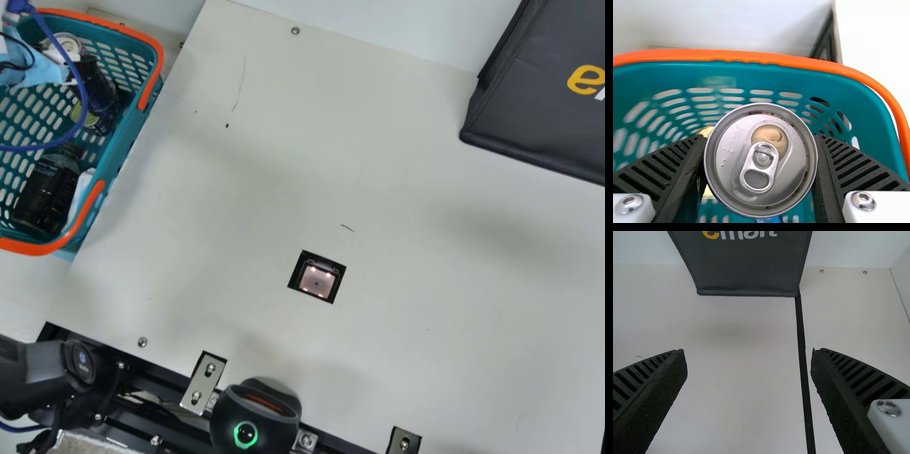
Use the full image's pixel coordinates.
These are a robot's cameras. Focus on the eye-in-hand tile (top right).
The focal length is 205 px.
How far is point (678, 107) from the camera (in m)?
0.243
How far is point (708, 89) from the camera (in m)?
0.224
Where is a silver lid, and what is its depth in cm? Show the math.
Pixel: (730, 166)
Opposite edges: (761, 103), (761, 217)
Size in the image = 217 - 103 = 114 px
True size ≈ 5.6 cm
Distance from the camera = focal length × true size / size in the image = 205 × 5.6 / 114 = 10.1 cm
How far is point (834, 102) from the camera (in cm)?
22.2
